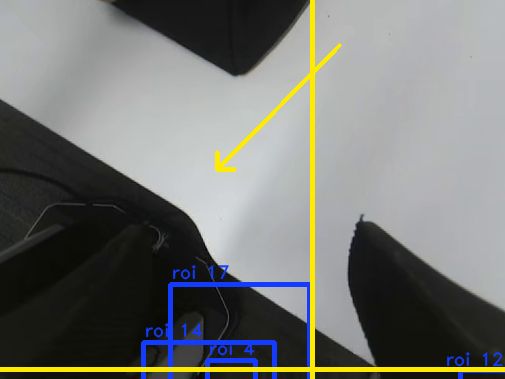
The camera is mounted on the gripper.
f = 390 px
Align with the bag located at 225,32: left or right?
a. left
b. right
a
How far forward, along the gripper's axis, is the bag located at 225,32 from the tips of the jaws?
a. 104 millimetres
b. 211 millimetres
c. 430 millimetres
b
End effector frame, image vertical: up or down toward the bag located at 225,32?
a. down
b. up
b
